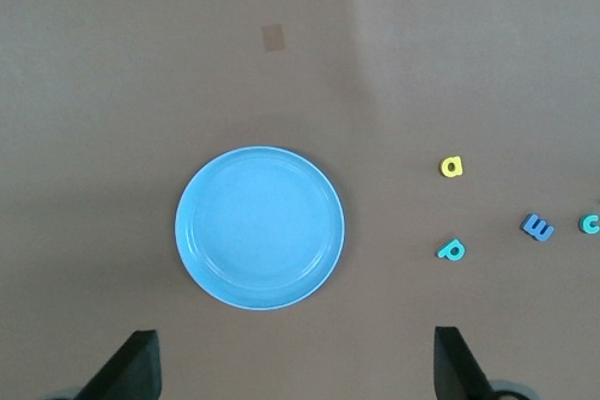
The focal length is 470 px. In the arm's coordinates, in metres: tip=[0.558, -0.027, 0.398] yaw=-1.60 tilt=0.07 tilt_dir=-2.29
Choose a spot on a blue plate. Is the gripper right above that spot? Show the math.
Blue plate: pixel (259, 217)
Going straight down, the gripper lands at: (301, 170)
Gap right in the image ≈ -0.052 m
Gap up in the image ≈ -0.057 m
Image right, in the arm's axes = (cos(yaw), sin(yaw)) = (cos(-1.60), sin(-1.60)) = (-0.029, -1.000)
Image up, in the arm's axes = (-sin(yaw), cos(yaw)) = (1.000, -0.029)
Move = gap right * image right + gap up * image up = -0.052 * (-0.029, -1.000) + (-0.057) * (1.000, -0.029) = (-0.055, 0.054) m
Target = tip + move = (0.558, -0.027) + (-0.055, 0.054) = (0.503, 0.027) m
Length of the move = sqrt((-0.055)^2 + 0.054^2) = 0.077 m
Lined up (within 0.02 m)? 0.077 >= 0.02, so no
